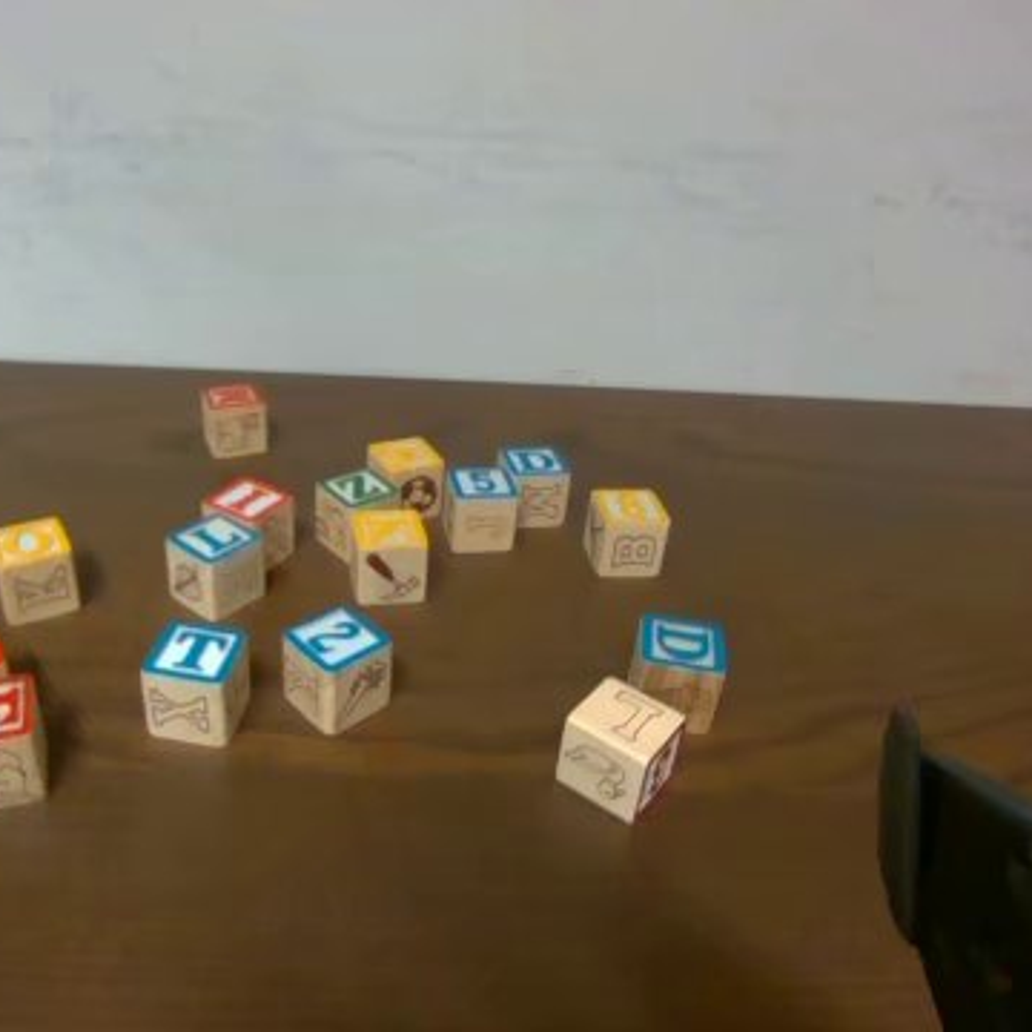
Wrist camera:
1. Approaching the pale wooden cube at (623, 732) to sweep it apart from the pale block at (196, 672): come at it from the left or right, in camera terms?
left
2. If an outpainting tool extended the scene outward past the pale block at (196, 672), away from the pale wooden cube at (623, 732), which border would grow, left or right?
left
